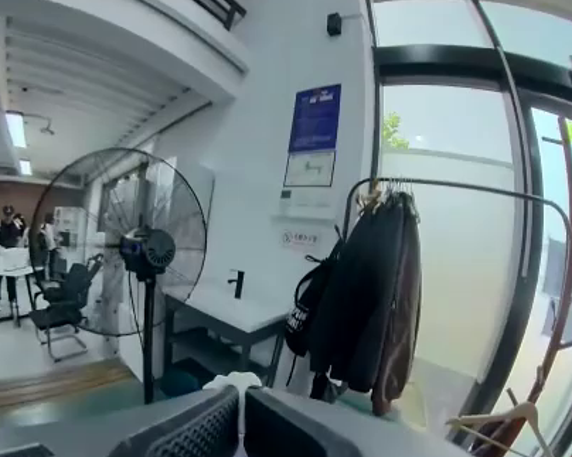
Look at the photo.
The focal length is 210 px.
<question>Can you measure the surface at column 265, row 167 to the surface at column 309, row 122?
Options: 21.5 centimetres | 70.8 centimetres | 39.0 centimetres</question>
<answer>39.0 centimetres</answer>
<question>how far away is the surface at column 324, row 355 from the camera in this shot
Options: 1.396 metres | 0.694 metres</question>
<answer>0.694 metres</answer>
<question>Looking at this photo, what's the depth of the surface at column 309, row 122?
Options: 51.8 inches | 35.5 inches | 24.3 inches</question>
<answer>51.8 inches</answer>
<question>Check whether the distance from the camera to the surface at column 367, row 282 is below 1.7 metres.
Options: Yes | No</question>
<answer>Yes</answer>
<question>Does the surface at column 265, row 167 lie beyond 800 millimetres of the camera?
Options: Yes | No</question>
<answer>Yes</answer>
